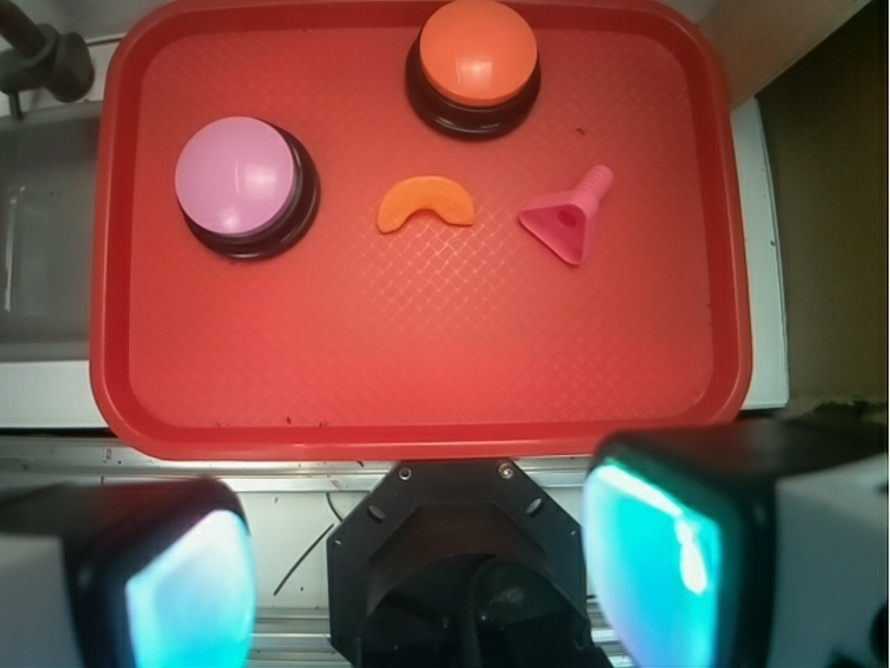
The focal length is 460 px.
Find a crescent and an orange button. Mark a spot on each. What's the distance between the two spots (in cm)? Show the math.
Crescent: at (426, 203), depth ≈ 28.2 cm
Orange button: at (476, 63), depth ≈ 26.6 cm
Gap in the image plane ≈ 8.6 cm
Depth gap = 28.2 - 26.6 = 1.6 cm
Total distance = √(gap in the image plane² + depth gap²) = √(8.6² + 1.6²) = 8.7 cm
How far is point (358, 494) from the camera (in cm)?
28.7
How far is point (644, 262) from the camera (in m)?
0.297
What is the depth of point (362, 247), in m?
0.291
